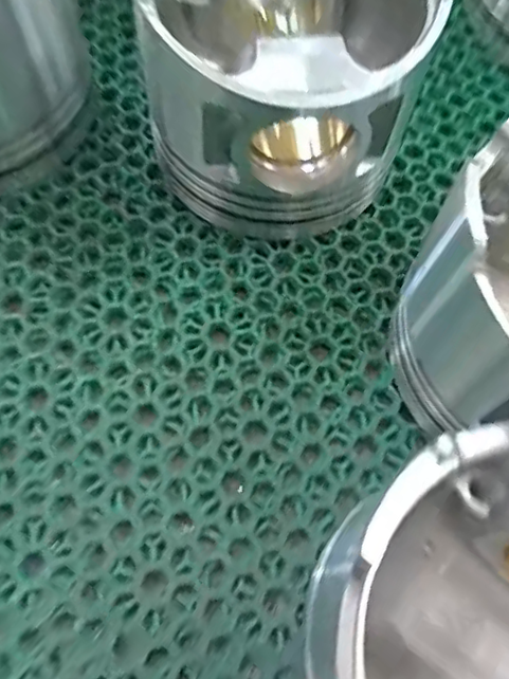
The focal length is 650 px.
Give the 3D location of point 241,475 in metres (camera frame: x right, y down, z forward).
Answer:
(-0.005, 0.051, 0.250)

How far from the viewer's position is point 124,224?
0.934ft

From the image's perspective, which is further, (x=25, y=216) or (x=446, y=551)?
(x=25, y=216)

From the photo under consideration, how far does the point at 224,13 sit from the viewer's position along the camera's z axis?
0.854 ft

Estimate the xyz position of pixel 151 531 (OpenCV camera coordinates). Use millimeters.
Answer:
(-37, 69, 241)

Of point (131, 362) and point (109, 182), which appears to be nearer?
point (131, 362)

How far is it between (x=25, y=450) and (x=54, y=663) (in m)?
0.072

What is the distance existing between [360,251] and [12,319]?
14.9 centimetres

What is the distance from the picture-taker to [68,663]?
225 millimetres

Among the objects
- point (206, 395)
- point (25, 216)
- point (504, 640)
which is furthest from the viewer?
point (25, 216)

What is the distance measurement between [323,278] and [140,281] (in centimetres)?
7.8

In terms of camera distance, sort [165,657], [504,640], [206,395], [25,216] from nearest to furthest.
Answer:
[504,640], [165,657], [206,395], [25,216]

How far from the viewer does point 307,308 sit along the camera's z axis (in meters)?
0.275

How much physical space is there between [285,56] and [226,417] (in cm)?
13.4

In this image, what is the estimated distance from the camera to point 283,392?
0.262 m

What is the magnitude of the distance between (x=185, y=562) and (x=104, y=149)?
18.4 cm

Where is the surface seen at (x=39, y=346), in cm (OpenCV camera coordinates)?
(-8.6, 0.2, 26.5)

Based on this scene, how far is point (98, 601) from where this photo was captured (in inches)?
9.15

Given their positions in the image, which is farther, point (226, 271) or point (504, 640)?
point (226, 271)

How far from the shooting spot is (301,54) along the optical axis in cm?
21.6

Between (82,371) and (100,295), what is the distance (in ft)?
0.109

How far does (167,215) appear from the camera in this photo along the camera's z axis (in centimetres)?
28.9

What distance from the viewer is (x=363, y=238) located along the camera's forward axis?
0.950ft
